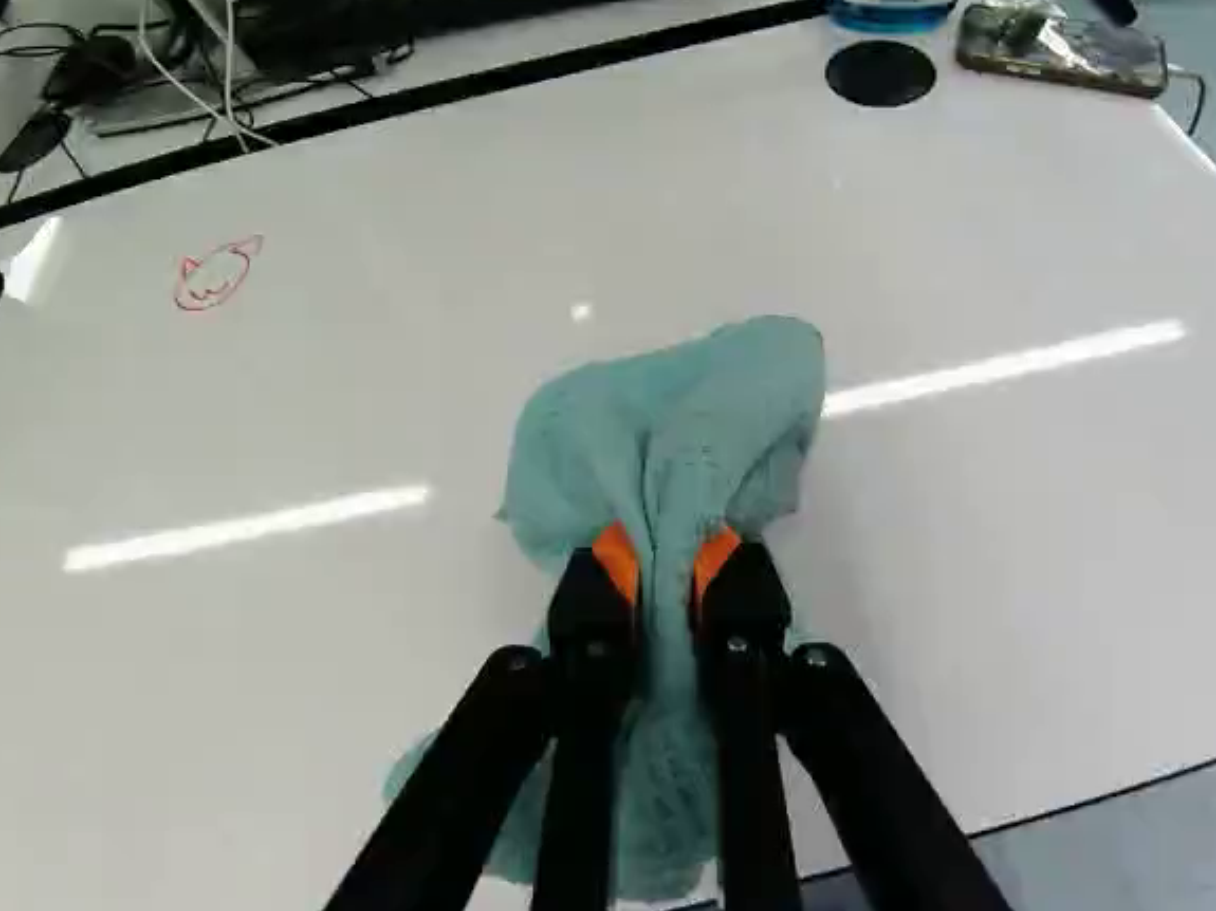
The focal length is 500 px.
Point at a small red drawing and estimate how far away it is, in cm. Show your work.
Location: (216, 277)
Edges: (174, 290), (250, 265)
Size in pixels = √((250 - 174)² + (290 - 265)²) = 80 px
Real size ≈ 6.5 cm
Distance from the camera = focal length × real size / size in pixels = 500 × 6.5 / 80 = 40.6 cm
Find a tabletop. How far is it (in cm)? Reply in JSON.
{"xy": [390, 402], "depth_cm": 33.3}
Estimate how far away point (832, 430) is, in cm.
29.9
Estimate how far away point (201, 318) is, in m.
0.381
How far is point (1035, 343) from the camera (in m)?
0.311
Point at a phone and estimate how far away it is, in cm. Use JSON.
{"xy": [1062, 51], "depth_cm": 39.9}
